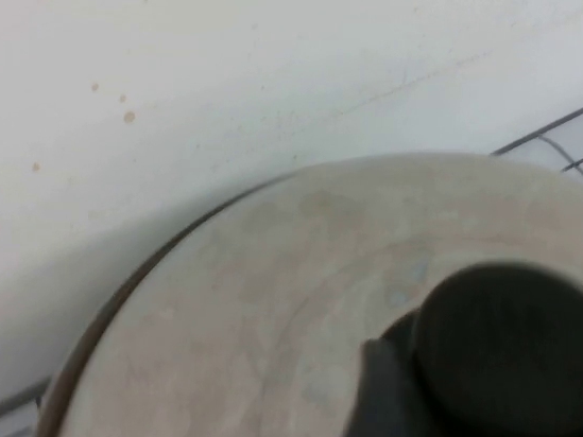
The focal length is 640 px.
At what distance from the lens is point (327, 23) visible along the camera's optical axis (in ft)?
1.005

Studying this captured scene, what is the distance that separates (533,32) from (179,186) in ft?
0.779

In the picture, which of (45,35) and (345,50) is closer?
(45,35)

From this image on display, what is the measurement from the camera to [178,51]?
0.272 m

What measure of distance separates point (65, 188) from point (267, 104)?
0.104 meters

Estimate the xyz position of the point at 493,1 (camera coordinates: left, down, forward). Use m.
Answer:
(-0.111, -0.120, 0.359)

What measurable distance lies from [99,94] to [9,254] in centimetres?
8.8

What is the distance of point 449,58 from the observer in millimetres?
371

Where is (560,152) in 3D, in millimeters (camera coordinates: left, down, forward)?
(-191, -47, 461)

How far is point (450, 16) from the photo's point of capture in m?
0.347

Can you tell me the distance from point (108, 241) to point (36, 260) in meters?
0.035

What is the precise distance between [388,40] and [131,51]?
5.47 inches

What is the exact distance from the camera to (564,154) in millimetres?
460

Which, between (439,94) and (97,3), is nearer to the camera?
(97,3)

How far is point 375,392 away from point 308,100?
0.843 ft

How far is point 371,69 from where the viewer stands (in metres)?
0.342

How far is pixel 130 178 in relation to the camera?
0.992 ft

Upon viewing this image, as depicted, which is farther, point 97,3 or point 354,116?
point 354,116

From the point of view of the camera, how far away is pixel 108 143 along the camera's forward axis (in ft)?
0.931

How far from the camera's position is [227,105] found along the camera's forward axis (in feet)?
1.004

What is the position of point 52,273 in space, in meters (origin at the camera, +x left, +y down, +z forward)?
(0.117, 0.027, 0.315)
